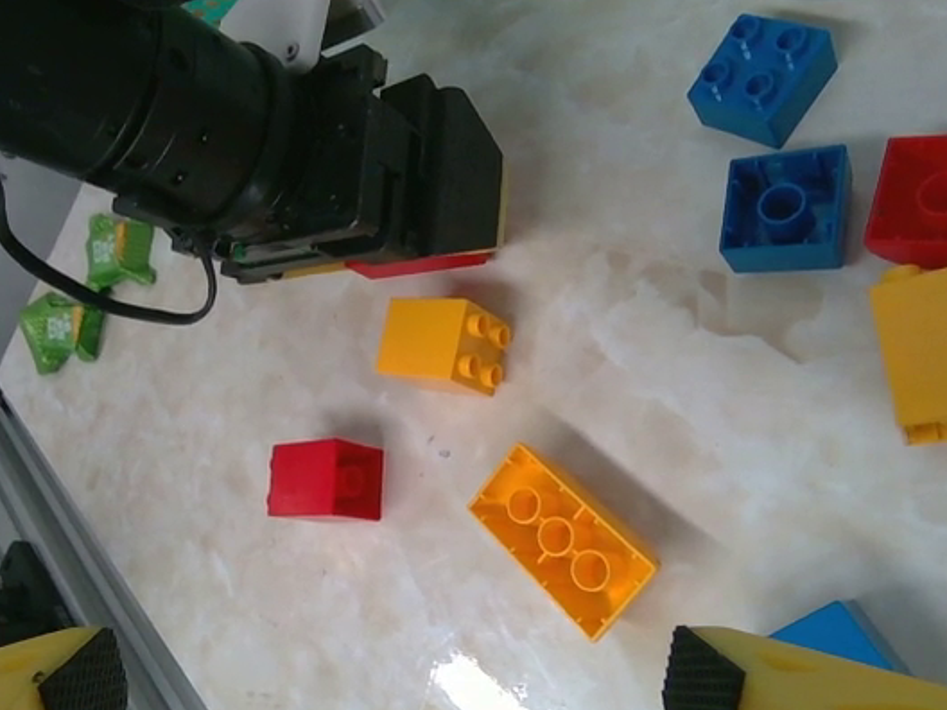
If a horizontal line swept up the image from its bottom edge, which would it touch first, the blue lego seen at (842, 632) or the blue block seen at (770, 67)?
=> the blue lego
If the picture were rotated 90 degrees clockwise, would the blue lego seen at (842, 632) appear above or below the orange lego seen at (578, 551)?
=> below
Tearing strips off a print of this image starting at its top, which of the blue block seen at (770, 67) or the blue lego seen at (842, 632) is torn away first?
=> the blue block
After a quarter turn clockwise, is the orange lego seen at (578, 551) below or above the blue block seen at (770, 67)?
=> above
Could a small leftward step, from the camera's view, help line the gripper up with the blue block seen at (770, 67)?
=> no
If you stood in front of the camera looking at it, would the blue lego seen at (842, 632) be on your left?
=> yes
